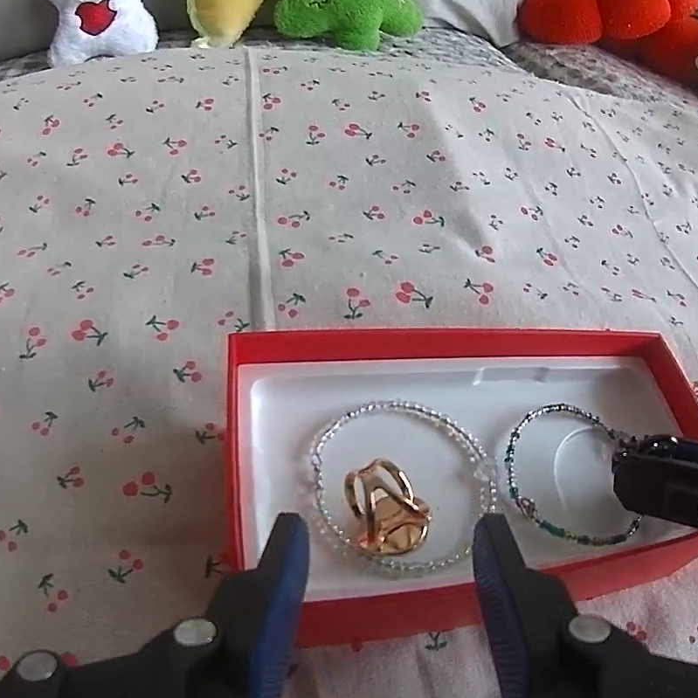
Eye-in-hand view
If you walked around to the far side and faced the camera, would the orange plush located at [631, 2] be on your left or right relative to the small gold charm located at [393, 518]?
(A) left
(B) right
(A) left
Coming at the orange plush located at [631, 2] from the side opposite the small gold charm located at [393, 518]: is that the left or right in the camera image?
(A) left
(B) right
(B) right
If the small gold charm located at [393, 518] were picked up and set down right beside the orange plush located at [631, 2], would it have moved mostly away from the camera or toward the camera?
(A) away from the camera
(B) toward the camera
(A) away from the camera
